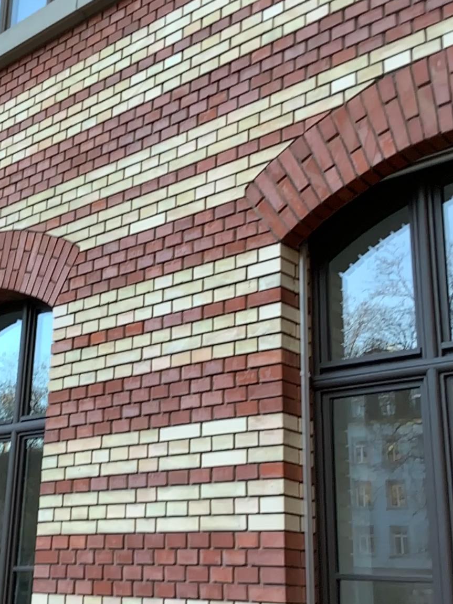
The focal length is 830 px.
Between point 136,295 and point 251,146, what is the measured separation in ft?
3.09

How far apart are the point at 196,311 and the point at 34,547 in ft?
5.00

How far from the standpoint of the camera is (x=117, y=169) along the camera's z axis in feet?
15.2

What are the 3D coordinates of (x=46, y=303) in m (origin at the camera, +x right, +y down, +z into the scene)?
(-1.02, 0.01, 4.67)

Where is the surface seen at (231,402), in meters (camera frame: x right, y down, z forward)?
(0.02, 0.45, 3.75)

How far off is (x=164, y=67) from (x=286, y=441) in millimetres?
2253

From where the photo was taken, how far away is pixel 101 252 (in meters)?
4.51

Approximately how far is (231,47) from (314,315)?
145cm

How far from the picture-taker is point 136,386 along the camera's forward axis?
4095 millimetres

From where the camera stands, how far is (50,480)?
170 inches

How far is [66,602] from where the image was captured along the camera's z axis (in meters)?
4.04

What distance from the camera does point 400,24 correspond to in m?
3.71

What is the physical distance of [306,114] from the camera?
3.90 meters

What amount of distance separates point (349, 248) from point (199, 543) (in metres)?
1.52

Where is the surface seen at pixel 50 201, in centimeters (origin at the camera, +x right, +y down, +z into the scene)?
(-104, -60, 490)

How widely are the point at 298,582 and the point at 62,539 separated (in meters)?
1.37

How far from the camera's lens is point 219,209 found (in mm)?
4079

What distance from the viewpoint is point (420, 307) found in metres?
3.59
